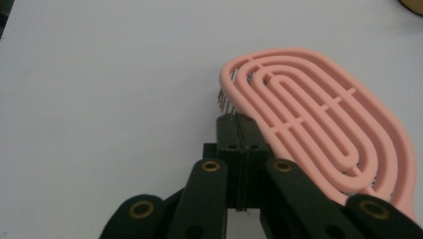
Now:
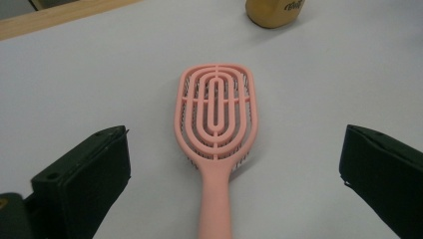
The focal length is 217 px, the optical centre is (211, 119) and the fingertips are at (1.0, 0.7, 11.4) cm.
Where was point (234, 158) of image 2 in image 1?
[410, 198]
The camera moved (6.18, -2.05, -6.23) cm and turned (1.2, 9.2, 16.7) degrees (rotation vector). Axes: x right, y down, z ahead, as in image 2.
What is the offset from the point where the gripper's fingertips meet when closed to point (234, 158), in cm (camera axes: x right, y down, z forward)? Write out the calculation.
Same point in image 1: (410, 198)
Lens distortion: small
Without the rotation = (410, 198) rotated by (-1.2, -9.2, -16.7) degrees = (367, 144)
Parallax in x = 367 - 234 = 133 px
Pixels from centre = 367 - 211 = 156 px
Depth = (focal length * move right - pixels from centre * move ahead) / parallax = (217 * 6.18 - 156 * (-6.23)) / 133 = (1341.06 - (-971.88)) / 133 = 2312.94 / 133 = 17.4 cm
Right of the camera = (x - centre x) * depth / focal length = (234 - 211) * 17.4 / 217 = 1.8 cm
Down from the camera = (y - centre y) * depth / focal length = (158 - 119) * 17.4 / 217 = 3.1 cm
From the fingertips = (right, down, depth) - fingertips = (1.8, 3.1, 17.4) - (1.0, 0.7, 11.4) = (0.8, 2.4, 6.0) cm
Between the fingers? no
